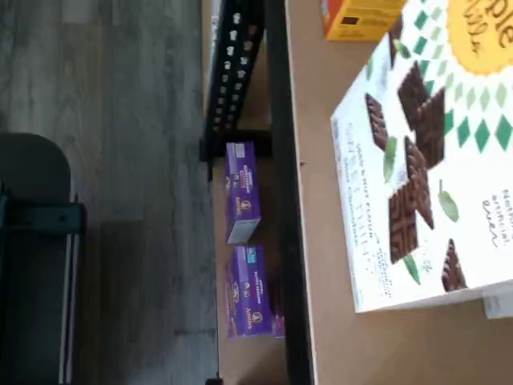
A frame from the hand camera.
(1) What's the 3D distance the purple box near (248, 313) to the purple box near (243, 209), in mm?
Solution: 163 millimeters or so.
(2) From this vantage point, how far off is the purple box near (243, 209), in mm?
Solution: It's about 780 millimeters away.
